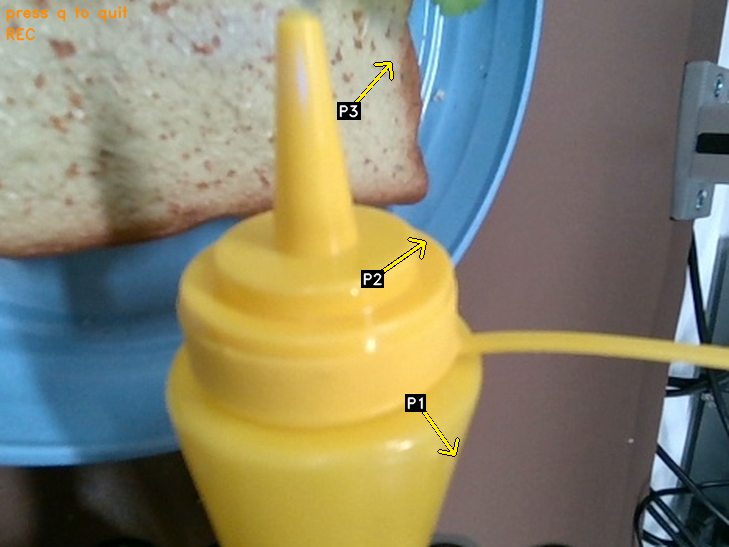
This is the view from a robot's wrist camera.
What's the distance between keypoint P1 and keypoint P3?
Approx. 9.6 cm.
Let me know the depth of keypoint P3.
Approx. 14.2 cm.
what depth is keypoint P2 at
Approx. 8.2 cm.
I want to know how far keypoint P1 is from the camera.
Approx. 8.0 cm.
